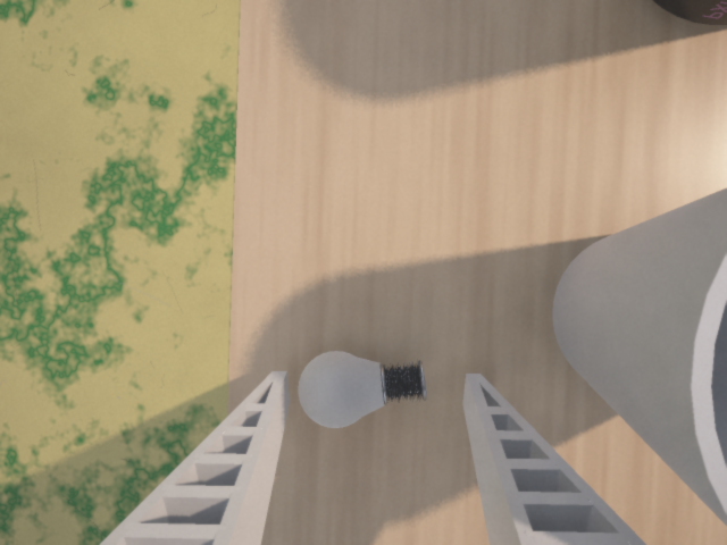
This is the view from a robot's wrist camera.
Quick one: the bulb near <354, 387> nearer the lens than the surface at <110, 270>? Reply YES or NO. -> YES.
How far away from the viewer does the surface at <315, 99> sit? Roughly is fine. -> 174 millimetres.
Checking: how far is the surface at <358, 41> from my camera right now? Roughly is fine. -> 172 millimetres.
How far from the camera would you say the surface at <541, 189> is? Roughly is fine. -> 171 millimetres.
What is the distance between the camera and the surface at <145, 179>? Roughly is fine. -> 177 millimetres.
